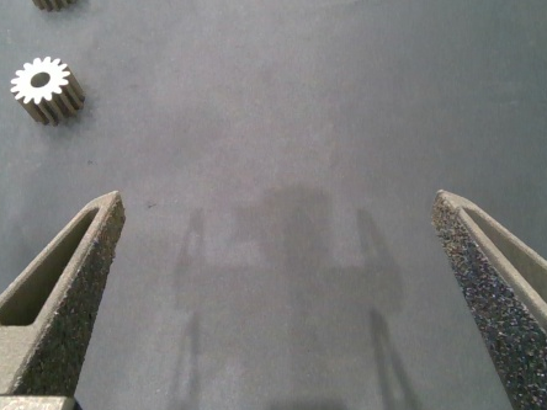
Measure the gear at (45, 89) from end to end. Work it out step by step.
Physical span ≈ 4.5 cm
Edge pixels: (28, 63), (65, 117)
Span in the image = sqrt((65 - 28)^2 + (117 - 63)^2) = 65 px
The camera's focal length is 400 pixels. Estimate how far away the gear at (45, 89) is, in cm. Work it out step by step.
Depth = focal length * physical span / span in the image = 400 * 4.5 / 65 = 27.7 cm
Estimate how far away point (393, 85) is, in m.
0.285
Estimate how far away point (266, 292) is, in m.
0.233
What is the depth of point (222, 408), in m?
0.210
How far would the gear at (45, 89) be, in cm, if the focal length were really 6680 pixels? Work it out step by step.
Depth = focal length * physical span / span in the image = 6680 * 4.5 / 65 = 462.5 cm
